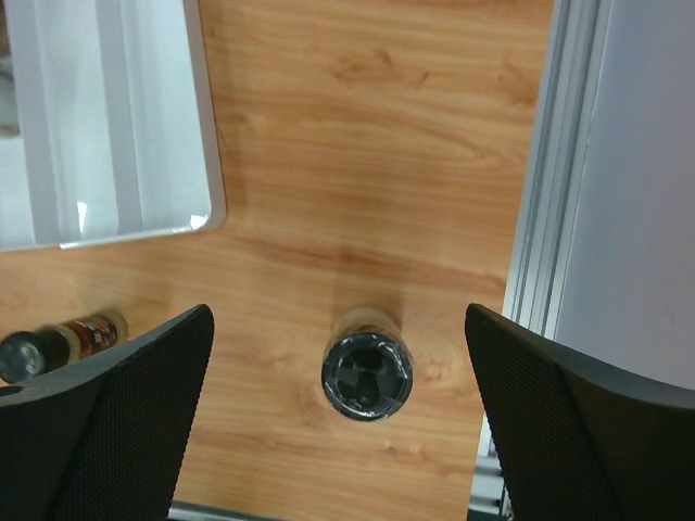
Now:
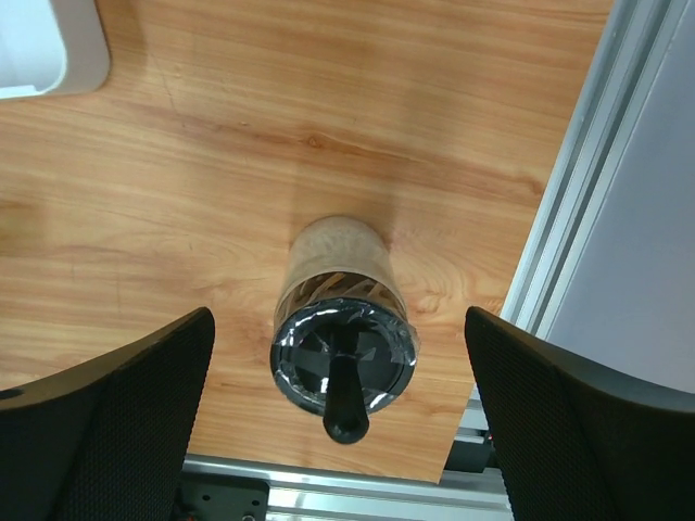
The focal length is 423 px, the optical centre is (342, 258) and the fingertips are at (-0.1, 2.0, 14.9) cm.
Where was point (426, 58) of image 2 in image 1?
[415, 204]
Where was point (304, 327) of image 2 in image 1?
[342, 351]
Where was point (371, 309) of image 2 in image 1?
[383, 340]
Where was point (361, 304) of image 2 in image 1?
[376, 336]
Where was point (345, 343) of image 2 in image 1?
[367, 362]
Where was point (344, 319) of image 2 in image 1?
[366, 345]
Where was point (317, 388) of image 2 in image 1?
[351, 396]
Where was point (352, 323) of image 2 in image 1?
[371, 349]
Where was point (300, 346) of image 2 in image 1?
[340, 366]
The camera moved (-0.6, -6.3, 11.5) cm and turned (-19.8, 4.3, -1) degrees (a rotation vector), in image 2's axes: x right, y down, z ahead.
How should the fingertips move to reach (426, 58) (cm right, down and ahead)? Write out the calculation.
Same point in image 1: (415, 204)
Lens distortion: small
Without the rotation = (415, 204) rotated by (19.8, -4.3, 1) degrees = (391, 44)
Disparity in x = 391 − 426 = -35 px
Pixels from centre = 391 − 342 = 49 px
Depth = (focal length × move right − pixels from centre × move ahead) / disparity = (423 × (-0.6) − 49 × 11.5) / (-35) = (-253.8 − 563.5) / (-35) = -817.3 / (-35) = 23.4 cm
Right of the camera = (x − centre x) × depth / focal length = (426 − 342) × 23.4 / 423 = 4.6 cm
Down from the camera = (y − centre y) × depth / focal length = (58 − 258) × 23.4 / 423 = -11.1 cm
From the fingertips = (right, down, depth) − fingertips = (4.6, -11.1, 23.4) − (-0.1, 2.0, 14.9) = (4.7, -13.1, 8.5) cm
Between the fingers? no
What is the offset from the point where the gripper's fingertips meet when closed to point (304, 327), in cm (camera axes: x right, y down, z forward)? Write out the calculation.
Same point in image 1: (342, 351)
Lens distortion: small
Without the rotation = (342, 351) rotated by (19.8, -4.3, 1) degrees = (310, 203)
Disparity in y = 203 − 327 = -124 px
Pixels from centre = 203 − 258 = -55 px
Depth = (focal length × move down − pixels from centre × move ahead) / disparity = (423 × (-6.3) − (-55) × 11.5) / (-124) = (-2664.9 − (-632.5)) / (-124) = -2032.4 / (-124) = 16.4 cm
Right of the camera = (x − centre x) × depth / focal length = (304 − 342) × 16.4 / 423 = -1.5 cm
Down from the camera = (y − centre y) × depth / focal length = (327 − 258) × 16.4 / 423 = 2.7 cm
From the fingertips = (right, down, depth) − fingertips = (-1.5, 2.7, 16.4) − (-0.1, 2.0, 14.9) = (-1.4, 0.7, 1.5) cm
Between the fingers? maybe
